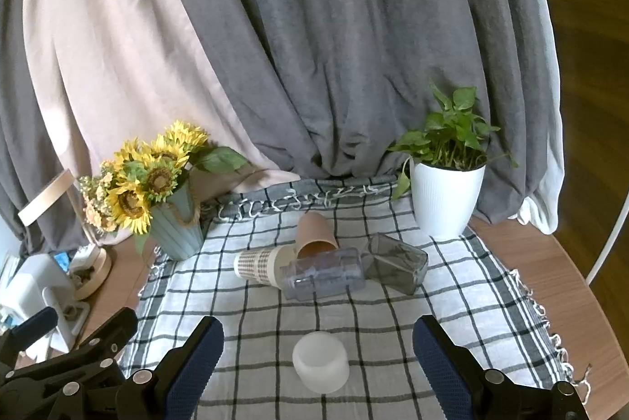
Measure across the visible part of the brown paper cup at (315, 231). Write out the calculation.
True size ≈ 6.1 cm
Endpoints: (296, 237), (331, 228)
Size in pixels = √((331 − 296)² + (237 − 228)²) = 36 px
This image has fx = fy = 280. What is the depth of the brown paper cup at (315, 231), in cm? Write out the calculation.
Depth = focal length × true size ÷ size in pixels = 280 × 6.1 ÷ 36 = 47.4 cm
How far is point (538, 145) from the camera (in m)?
0.371
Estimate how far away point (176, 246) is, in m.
0.535
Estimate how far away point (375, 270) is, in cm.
43.3
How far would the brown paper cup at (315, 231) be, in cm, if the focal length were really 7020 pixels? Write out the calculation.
Depth = focal length × true size ÷ size in pixels = 7020 × 6.1 ÷ 36 = 1189.5 cm
